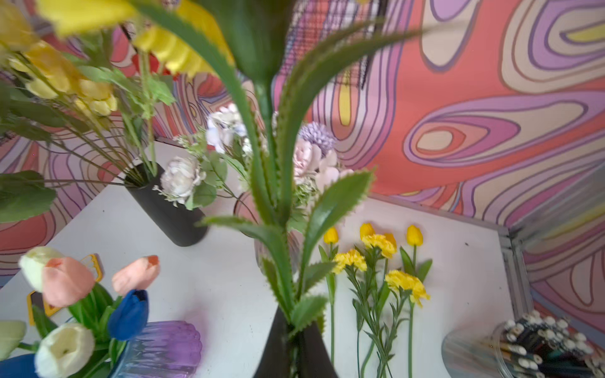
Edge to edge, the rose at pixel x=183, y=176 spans 1.9 in.
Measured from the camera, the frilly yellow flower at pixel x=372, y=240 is 18.4 in away.
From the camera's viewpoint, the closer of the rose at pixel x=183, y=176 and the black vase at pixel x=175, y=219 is the rose.
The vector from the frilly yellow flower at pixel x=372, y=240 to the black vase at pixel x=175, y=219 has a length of 17.6 in.
